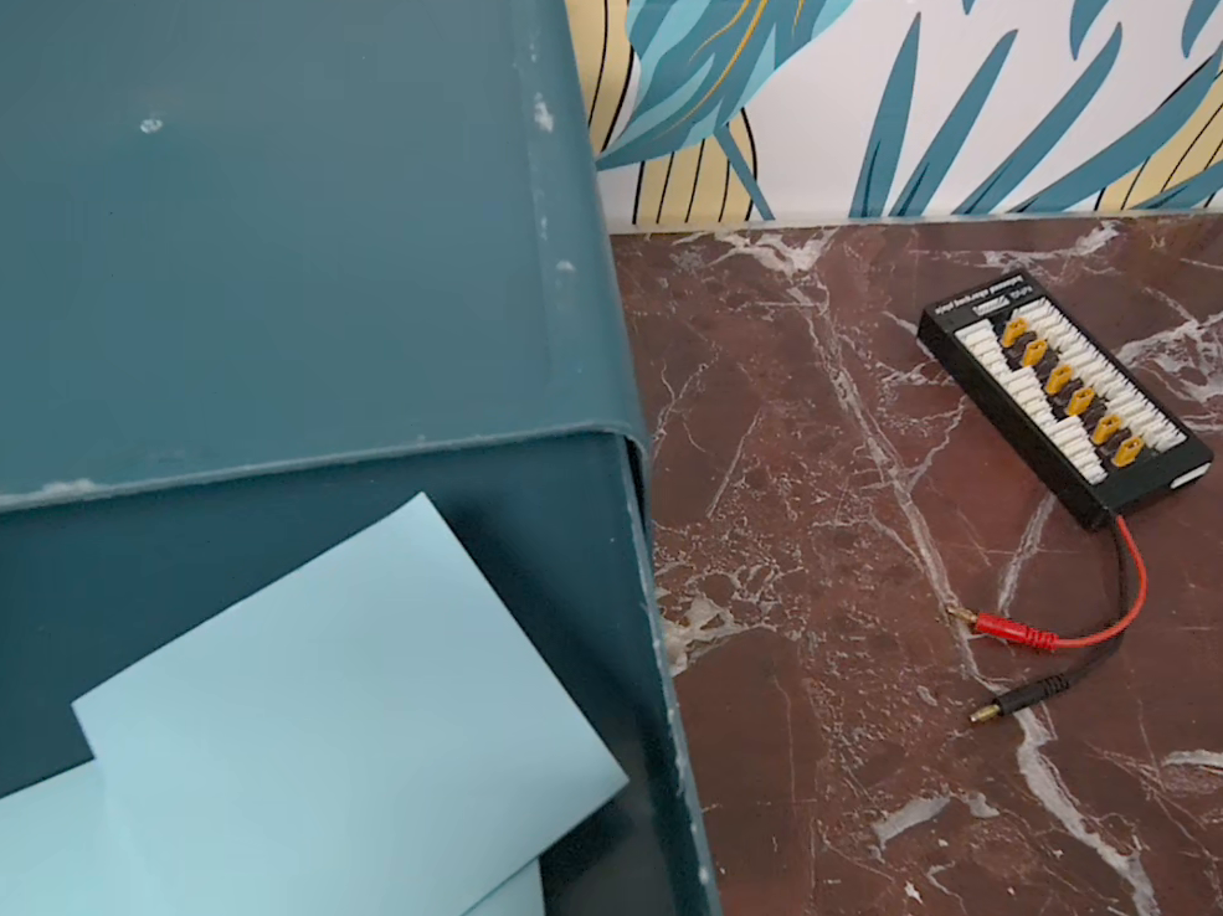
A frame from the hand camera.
the blue sticky note at pixel (349, 751) or the black connector board farther away: black connector board
the black connector board length (inches): 5.6
